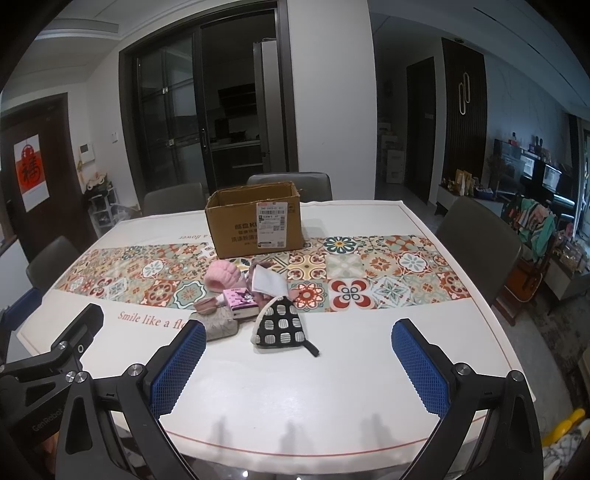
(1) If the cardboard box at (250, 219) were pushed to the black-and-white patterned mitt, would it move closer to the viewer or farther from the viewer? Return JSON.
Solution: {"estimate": "closer"}
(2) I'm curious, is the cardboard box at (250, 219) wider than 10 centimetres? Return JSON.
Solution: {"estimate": true}
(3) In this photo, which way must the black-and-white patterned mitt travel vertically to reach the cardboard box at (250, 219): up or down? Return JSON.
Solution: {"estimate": "up"}
